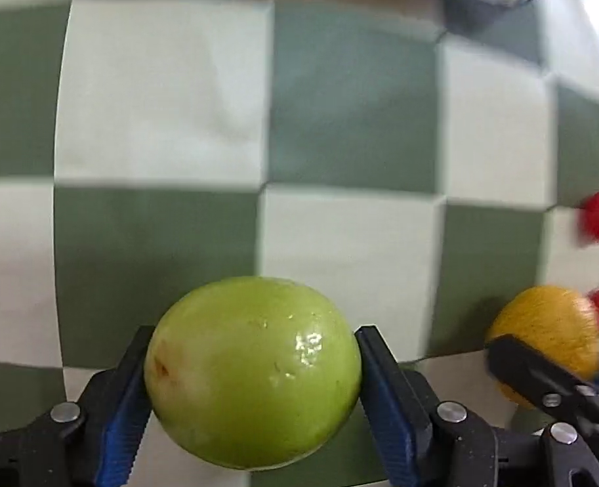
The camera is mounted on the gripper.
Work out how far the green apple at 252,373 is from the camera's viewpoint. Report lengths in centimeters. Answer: 8.3 centimeters
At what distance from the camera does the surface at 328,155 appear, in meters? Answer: 0.166 meters
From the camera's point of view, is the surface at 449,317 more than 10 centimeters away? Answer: yes
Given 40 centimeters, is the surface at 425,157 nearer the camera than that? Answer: yes
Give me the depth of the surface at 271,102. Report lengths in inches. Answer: 6.1 inches
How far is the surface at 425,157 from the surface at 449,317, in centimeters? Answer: 8.3 centimeters
